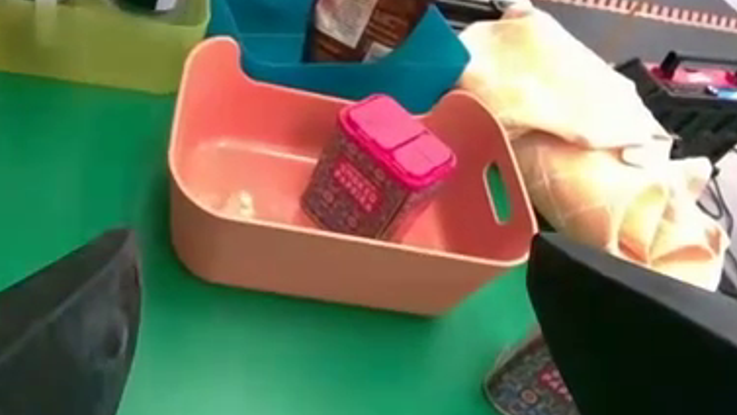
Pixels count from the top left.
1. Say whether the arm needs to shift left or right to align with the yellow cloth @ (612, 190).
Right.
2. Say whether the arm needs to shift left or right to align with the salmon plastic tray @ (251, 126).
Left.
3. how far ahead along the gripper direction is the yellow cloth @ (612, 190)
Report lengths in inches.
Approx. 12.1 in.
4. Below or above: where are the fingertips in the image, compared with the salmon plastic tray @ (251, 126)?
Below.
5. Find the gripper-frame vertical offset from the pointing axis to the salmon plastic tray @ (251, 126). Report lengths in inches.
Down by 3.3 in.
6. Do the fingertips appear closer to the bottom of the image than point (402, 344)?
No.
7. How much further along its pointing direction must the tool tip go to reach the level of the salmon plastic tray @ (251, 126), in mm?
Approx. 317 mm.
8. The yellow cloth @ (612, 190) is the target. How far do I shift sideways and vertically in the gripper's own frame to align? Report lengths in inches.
Right by 8.6 in, down by 5.1 in.
